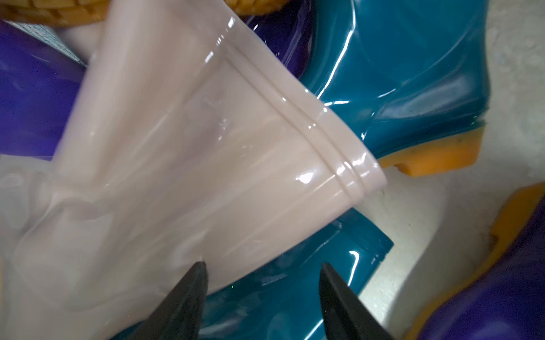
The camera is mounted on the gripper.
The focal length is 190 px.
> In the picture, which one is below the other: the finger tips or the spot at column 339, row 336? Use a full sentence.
The spot at column 339, row 336 appears below the finger tips in the picture.
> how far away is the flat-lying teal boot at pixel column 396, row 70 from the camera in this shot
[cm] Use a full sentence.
In camera coordinates, the flat-lying teal boot at pixel column 396, row 70 has a depth of 11.0 cm.
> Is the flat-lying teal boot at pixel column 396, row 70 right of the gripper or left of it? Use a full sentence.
To bring the tool in line with the flat-lying teal boot at pixel column 396, row 70, nudge it right.
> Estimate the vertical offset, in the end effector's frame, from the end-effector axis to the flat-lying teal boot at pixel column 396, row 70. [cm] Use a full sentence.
The TCP, moving up or down in the tool frame to center on the flat-lying teal boot at pixel column 396, row 70, needs to go 8.4 cm up.
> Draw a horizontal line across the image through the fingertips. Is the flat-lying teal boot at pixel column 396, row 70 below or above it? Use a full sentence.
In the image, the flat-lying teal boot at pixel column 396, row 70 is above the fingertips.
